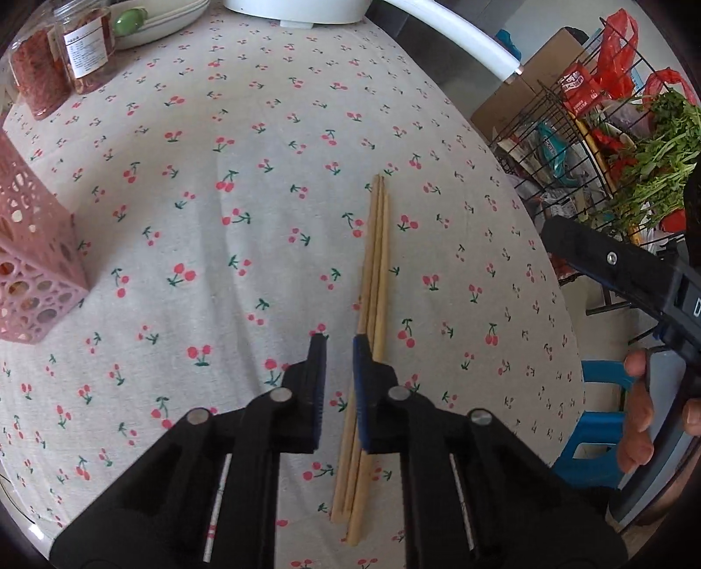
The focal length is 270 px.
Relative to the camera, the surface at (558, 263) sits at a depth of 0.310 metres.
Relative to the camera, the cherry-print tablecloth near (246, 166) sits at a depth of 0.161 metres.
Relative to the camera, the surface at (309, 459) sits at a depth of 0.121 metres.
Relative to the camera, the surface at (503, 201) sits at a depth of 0.229 metres.
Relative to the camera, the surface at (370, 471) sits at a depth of 0.127 metres.
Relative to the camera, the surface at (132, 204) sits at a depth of 0.130 metres.
